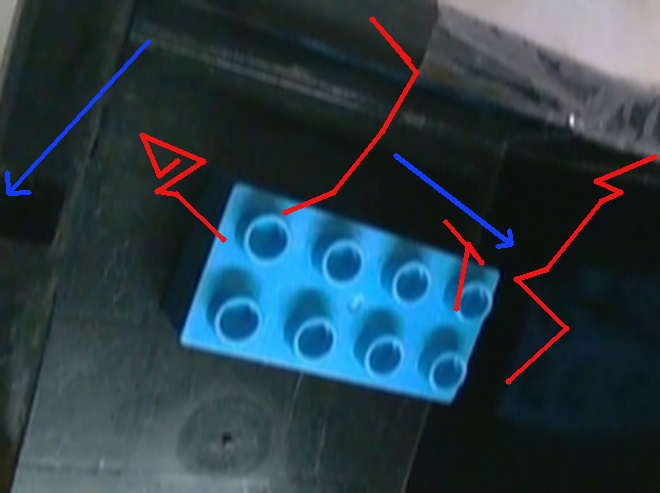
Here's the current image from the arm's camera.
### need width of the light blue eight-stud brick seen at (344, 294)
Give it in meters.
0.03 metres

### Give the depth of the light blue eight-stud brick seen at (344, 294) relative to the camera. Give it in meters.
0.16 metres

